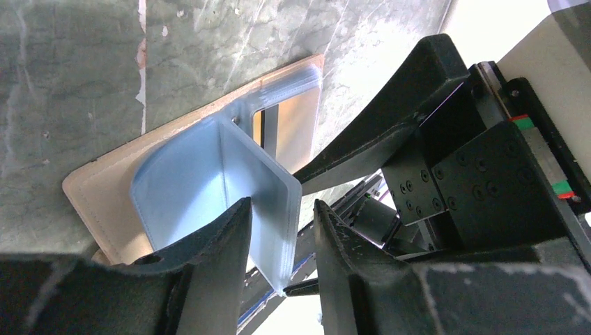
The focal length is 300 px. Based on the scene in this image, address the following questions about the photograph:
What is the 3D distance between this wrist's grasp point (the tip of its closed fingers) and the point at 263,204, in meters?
0.01

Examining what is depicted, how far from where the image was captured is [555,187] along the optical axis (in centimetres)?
9.4

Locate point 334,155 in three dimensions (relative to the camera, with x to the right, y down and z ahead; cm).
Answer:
(1.9, -0.7, 14.8)

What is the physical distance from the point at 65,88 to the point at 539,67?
15.5 cm

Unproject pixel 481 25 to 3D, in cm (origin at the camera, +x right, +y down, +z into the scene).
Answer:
(28.9, -22.2, 46.0)

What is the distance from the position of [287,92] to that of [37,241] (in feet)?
0.43

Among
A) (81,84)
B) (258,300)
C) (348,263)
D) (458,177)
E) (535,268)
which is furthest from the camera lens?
(258,300)

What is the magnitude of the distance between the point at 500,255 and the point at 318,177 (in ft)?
0.27

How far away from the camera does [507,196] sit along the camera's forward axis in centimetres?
10.7

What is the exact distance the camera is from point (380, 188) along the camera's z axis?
577 millimetres

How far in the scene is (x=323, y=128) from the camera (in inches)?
10.35

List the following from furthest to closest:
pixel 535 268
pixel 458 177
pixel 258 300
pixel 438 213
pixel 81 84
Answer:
pixel 258 300, pixel 438 213, pixel 458 177, pixel 81 84, pixel 535 268

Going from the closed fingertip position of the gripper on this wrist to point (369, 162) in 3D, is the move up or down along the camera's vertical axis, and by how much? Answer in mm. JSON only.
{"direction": "up", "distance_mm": 21}

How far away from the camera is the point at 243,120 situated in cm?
15.6

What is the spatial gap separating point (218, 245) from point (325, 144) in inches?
8.25

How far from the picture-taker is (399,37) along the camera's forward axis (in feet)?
1.05

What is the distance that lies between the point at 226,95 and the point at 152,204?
62 millimetres

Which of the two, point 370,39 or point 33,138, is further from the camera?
point 370,39

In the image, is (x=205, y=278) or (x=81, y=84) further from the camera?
(x=81, y=84)

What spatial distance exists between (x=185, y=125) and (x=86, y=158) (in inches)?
1.58

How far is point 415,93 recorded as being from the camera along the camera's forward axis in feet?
0.40

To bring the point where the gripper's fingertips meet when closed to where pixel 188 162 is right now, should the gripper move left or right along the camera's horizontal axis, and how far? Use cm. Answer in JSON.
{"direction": "left", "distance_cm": 4.4}

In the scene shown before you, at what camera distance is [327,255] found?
8.8 cm

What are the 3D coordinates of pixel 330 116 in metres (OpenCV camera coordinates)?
(0.032, -0.046, 0.266)

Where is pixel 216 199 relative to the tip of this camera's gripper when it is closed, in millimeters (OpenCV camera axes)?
(-39, 0, 22)

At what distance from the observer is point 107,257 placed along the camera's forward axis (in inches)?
5.13

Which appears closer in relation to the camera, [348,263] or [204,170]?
[348,263]
